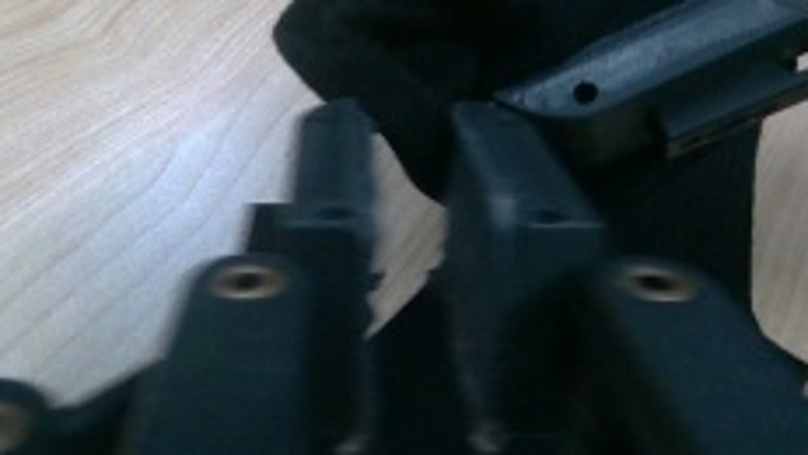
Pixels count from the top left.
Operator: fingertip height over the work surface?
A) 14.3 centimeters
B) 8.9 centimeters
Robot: B
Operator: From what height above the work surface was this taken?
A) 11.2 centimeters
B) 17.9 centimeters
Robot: B
